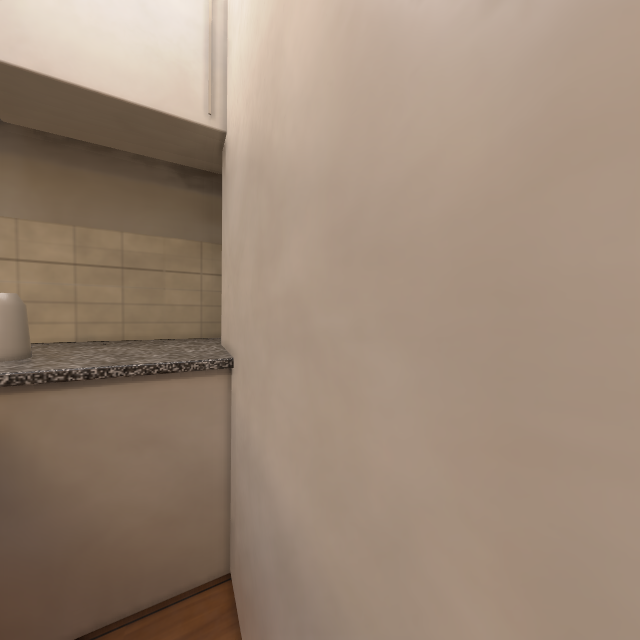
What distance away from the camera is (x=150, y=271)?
1347 mm

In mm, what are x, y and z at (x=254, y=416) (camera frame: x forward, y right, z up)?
(690, -173, -256)

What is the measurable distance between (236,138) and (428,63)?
3.082ft

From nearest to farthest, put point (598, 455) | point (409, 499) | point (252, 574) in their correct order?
point (598, 455) → point (409, 499) → point (252, 574)

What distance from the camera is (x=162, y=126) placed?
1.107 m

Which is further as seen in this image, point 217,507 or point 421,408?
point 217,507

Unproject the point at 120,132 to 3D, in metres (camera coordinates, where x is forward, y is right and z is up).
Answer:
(1.153, -0.882, 0.829)

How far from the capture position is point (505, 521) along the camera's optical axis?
150mm

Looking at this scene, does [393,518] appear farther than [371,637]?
No

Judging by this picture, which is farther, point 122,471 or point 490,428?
point 122,471

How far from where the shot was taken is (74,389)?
81.2 cm

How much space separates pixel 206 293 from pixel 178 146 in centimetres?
71.7

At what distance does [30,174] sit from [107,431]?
1307 millimetres

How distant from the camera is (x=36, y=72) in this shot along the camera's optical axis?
86.5 centimetres

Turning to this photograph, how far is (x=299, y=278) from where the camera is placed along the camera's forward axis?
0.419m

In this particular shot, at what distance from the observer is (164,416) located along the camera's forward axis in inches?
36.55

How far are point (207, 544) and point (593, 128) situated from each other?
143.4cm

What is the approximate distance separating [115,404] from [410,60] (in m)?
1.106

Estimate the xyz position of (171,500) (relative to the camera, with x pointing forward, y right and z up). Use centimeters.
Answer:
(95.3, -54.3, -65.9)

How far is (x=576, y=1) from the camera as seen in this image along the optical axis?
0.403ft

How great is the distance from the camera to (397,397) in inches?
8.90

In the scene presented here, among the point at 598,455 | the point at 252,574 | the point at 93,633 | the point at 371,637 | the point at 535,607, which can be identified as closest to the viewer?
the point at 598,455

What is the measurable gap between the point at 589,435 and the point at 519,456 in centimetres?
3.6
